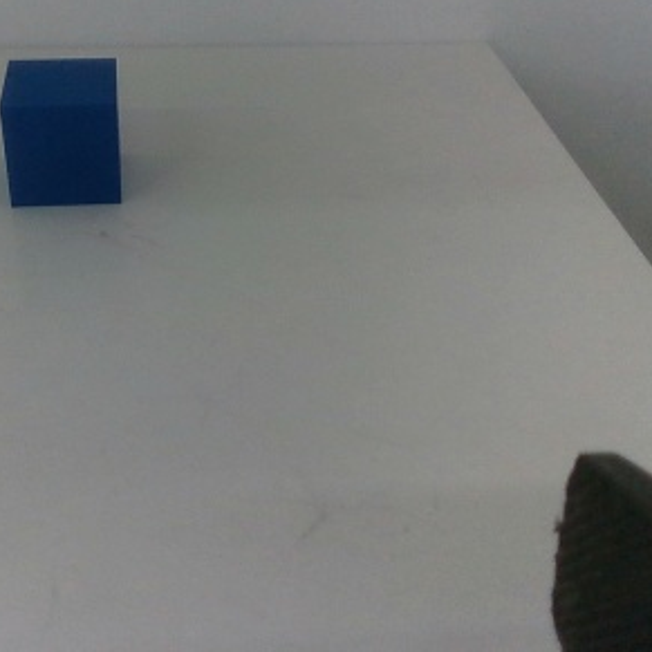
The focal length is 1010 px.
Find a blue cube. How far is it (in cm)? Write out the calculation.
Pixel: (61, 92)
Endpoints: (57, 62), (63, 205)
Size in the image = sqrt((63 - 57)^2 + (205 - 62)^2) = 143 px
Actual size: about 6.8 cm
Depth = focal length * actual size / size in the image = 1010 * 6.8 / 143 = 48.0 cm
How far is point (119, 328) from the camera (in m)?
0.394
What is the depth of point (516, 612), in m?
0.283
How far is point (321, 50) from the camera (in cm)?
64.5
